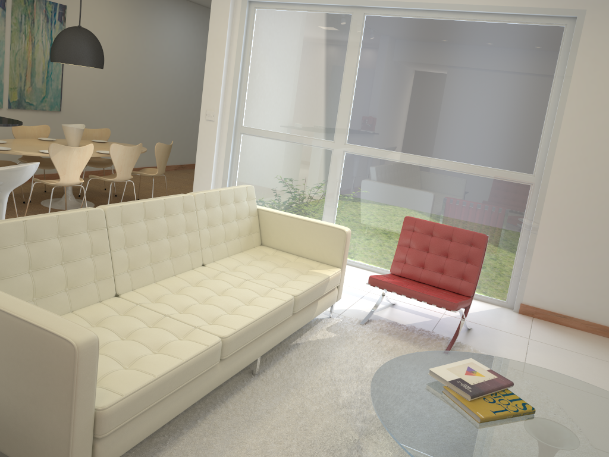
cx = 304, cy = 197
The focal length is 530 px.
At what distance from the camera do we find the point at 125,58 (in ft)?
28.5

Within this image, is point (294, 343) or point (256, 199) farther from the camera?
point (256, 199)

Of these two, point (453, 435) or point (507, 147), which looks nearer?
point (453, 435)

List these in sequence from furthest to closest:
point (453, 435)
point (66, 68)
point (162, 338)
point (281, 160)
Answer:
point (66, 68) → point (281, 160) → point (162, 338) → point (453, 435)

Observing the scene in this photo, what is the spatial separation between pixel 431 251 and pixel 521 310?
4.13 ft

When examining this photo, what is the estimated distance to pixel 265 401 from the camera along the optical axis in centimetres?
289

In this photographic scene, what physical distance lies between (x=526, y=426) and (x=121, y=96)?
8.09m

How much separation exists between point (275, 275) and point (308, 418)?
1.09 meters

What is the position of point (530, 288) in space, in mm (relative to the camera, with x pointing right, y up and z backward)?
(2063, -830, -4812)

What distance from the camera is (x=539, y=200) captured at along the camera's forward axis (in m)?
4.71

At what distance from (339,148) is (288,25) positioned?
4.76 feet

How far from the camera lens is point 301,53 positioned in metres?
5.66

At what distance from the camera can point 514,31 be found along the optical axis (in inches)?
186

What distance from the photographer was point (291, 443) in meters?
2.56

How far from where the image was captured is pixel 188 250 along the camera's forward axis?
11.5 feet

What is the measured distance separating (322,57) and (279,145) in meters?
1.06

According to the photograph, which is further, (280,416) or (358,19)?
(358,19)

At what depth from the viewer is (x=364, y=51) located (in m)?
5.34

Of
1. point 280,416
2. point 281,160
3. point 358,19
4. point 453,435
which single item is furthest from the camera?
point 281,160

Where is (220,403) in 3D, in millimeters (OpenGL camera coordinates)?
(-445, -1095, -2804)

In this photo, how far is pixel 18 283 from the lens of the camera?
241cm

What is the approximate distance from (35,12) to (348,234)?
574 centimetres

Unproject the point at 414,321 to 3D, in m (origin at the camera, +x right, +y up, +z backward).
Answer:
(0.91, -1.02, -4.35)
